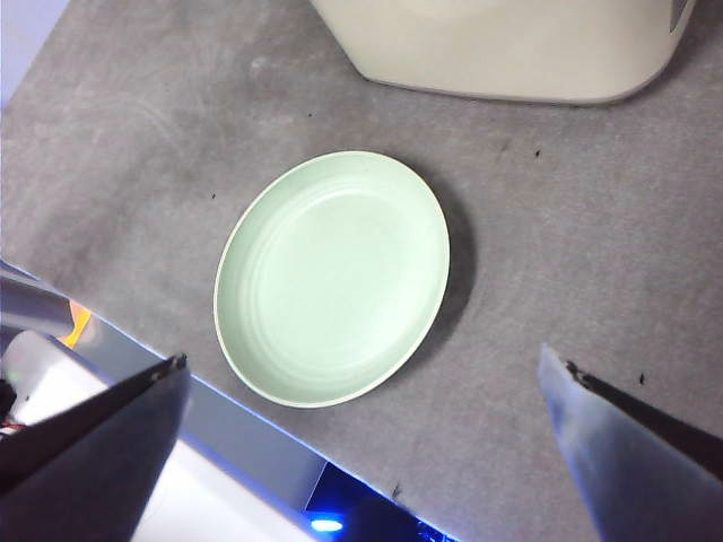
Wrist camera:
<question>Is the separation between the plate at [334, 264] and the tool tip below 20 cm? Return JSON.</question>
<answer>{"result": false}</answer>
